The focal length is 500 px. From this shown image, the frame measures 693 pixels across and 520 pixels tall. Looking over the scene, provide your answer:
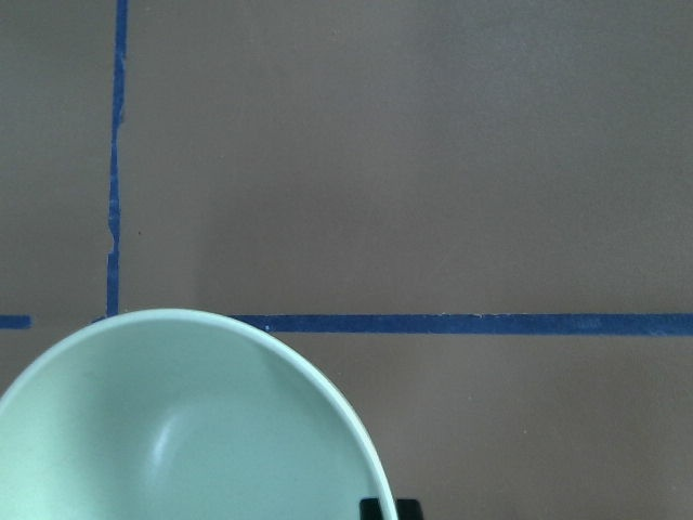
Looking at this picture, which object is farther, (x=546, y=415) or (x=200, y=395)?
(x=546, y=415)

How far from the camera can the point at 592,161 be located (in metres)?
0.240

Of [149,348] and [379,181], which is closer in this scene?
[149,348]

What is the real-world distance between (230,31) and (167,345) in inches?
8.45

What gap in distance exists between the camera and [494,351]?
0.248 meters

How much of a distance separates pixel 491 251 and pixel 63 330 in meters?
0.284

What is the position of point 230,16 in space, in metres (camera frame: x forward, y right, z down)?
(0.311, -0.073, -0.150)

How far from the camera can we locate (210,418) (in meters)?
0.194

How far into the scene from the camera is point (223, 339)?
18.3 centimetres

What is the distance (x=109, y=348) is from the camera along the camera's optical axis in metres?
0.179

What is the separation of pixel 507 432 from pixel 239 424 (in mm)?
131

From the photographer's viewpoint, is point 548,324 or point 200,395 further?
point 548,324

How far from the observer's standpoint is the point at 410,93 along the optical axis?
0.271 m

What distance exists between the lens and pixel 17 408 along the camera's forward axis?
0.176m

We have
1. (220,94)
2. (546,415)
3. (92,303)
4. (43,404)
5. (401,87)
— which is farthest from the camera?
(92,303)

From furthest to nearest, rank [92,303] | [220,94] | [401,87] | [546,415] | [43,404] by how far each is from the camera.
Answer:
[92,303] → [220,94] → [401,87] → [546,415] → [43,404]

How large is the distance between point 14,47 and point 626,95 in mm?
414

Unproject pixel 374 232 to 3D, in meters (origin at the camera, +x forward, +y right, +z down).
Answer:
(0.272, 0.014, -0.014)

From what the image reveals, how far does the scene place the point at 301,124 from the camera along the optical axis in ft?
0.954

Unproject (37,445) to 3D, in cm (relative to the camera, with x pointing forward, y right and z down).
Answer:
(18.0, -11.2, 6.8)

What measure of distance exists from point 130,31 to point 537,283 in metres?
0.305

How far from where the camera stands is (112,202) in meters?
0.333

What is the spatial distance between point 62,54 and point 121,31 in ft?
0.177
